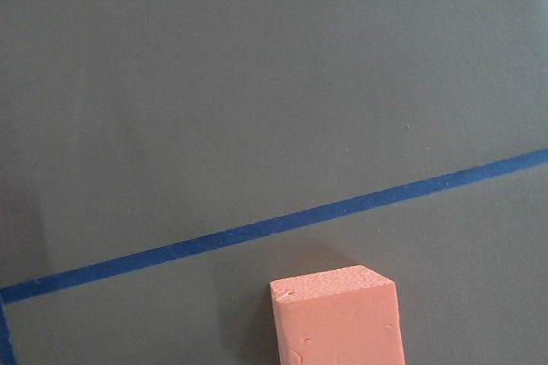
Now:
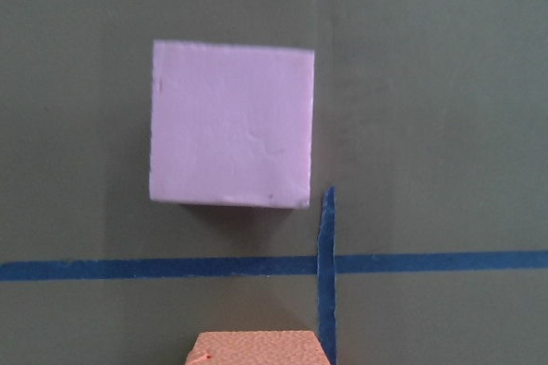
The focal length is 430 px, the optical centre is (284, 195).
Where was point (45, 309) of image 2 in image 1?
out of view
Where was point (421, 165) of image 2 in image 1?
[63, 190]
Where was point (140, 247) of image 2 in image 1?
out of view
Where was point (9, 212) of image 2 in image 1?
out of view
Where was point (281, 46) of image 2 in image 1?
out of view
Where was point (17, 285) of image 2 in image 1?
out of view
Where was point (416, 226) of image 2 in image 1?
[70, 246]
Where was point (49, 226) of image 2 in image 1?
out of view
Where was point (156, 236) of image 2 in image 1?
out of view
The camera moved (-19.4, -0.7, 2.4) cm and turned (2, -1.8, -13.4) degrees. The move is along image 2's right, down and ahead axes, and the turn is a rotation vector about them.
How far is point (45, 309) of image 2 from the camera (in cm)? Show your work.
In image 1: out of view, so can't triangulate
Depth by eye ≈ 21.6 cm
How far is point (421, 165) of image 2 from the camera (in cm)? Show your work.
In image 1: (63, 190)
Lens distortion: small
Corrected for the turn = (63, 190) rotated by (-2, 1.8, 13.4) degrees = (85, 156)
Parallax in x = 85 - 421 = -336 px
Pixels from centre = 85 - 284 = -199 px
Depth = (focal length × move right - pixels from centre × move ahead) / parallax = (430 × (-19.4) - (-199) × 2.4) / (-336) = (-8342 - (-477.6)) / (-336) = -7864.4 / (-336) = 23.4 cm
